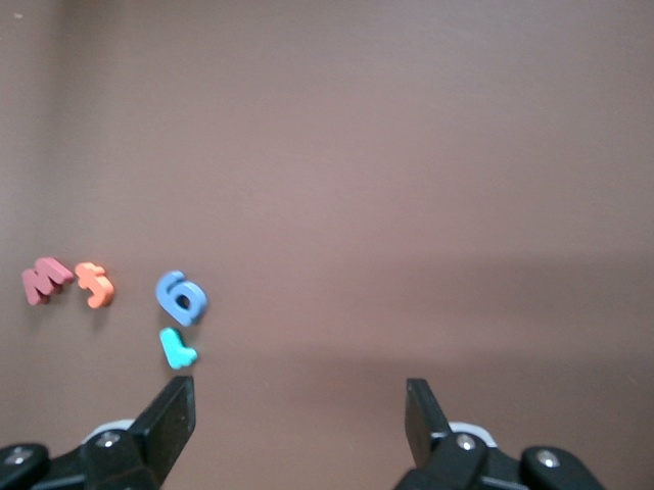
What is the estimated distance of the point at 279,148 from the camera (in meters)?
0.243

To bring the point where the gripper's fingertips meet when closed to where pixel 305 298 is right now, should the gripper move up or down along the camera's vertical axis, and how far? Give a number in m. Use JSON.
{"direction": "up", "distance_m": 0.028}

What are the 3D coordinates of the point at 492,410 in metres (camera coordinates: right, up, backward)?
(0.093, -0.094, -0.225)

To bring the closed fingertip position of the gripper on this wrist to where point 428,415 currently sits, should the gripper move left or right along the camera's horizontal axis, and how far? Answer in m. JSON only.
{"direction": "right", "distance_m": 0.042}

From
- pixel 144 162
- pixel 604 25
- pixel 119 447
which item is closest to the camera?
pixel 119 447

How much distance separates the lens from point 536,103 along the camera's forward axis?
0.214 metres

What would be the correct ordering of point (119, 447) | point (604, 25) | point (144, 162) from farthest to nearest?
1. point (144, 162)
2. point (604, 25)
3. point (119, 447)

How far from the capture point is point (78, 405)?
28.0cm

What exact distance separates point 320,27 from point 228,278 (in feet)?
0.537

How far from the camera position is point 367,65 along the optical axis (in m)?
0.231

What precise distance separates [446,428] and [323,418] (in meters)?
0.144

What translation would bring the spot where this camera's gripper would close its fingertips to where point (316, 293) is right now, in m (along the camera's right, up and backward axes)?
(0.003, 0.031, -0.078)

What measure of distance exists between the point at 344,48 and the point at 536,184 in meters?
0.135

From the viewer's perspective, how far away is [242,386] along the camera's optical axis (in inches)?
10.01

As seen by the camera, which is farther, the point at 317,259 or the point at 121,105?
the point at 121,105

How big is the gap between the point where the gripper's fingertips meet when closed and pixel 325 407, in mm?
90

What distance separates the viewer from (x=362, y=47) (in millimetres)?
231

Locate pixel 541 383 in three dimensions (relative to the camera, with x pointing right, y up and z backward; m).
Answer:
(0.118, -0.077, -0.220)

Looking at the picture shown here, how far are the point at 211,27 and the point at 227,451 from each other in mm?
275

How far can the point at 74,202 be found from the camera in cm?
27.1

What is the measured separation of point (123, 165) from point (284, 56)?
0.423 feet

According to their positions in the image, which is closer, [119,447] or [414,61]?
[119,447]

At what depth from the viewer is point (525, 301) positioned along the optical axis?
0.219 m

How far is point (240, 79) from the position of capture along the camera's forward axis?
0.246 meters

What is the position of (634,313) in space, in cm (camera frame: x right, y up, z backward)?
(16.3, -3.6, -20.9)

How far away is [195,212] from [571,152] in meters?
0.223
